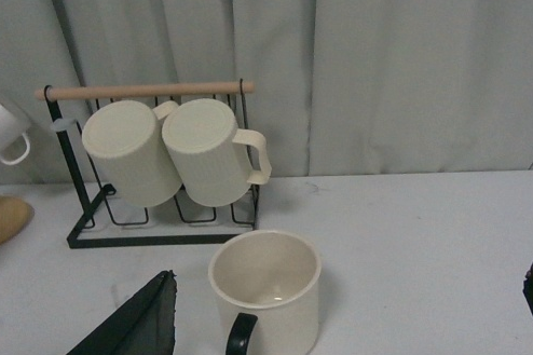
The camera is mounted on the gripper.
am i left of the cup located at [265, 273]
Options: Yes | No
No
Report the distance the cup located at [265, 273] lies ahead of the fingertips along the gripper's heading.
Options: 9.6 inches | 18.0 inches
9.6 inches
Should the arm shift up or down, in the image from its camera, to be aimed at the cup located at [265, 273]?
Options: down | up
down
